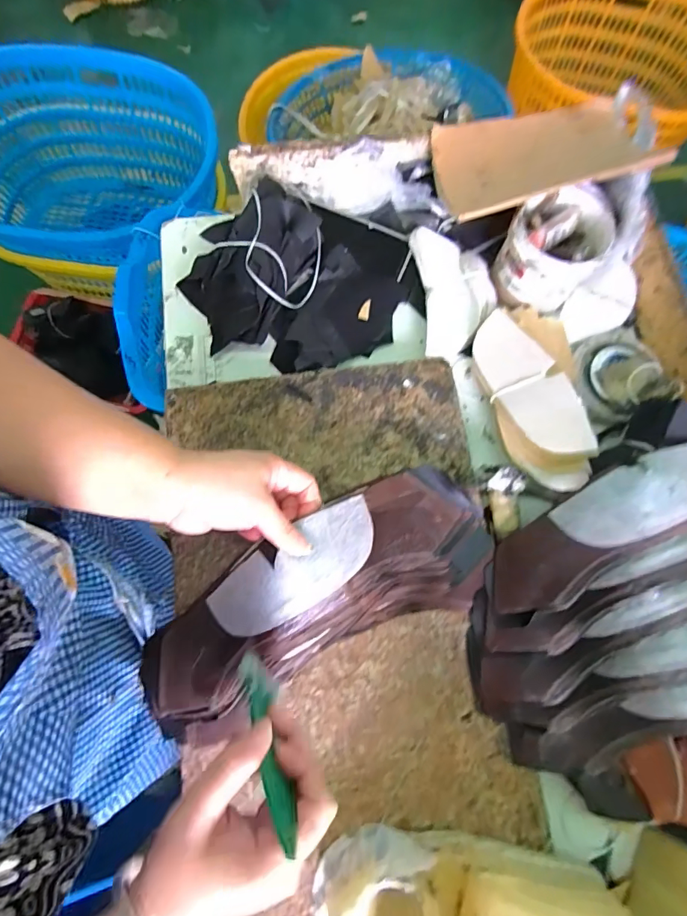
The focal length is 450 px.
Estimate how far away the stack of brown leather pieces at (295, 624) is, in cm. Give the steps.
Opposite edges: (145, 697), (481, 511)
Physical size ≈ 32.1 cm
Apparent size = sqrt((481 - 145)^2 + (697 - 511)^2) = 384 px
Depth = focal length * physical size / apparent size = 450 * 32.1 / 384 = 37.6 cm
